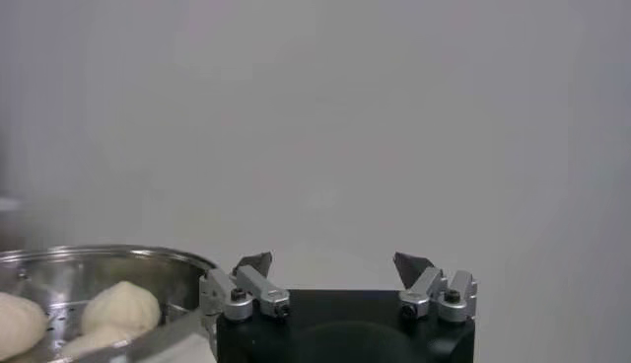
camera-to-spot at x=548, y=251 distance: 388 mm
distance from camera to the spot at x=73, y=308: 399 mm
true distance the spot at x=353, y=86 to the spot at x=288, y=98: 119 mm
viewer distance to the spot at x=511, y=334: 408 mm
the spot at x=548, y=251 / the spot at x=511, y=334 distance: 118 mm
foreground pick, the spot at x=284, y=327 vs the spot at x=97, y=260: the spot at x=284, y=327
est. distance the spot at x=97, y=260 to the spot at x=284, y=327: 402 mm
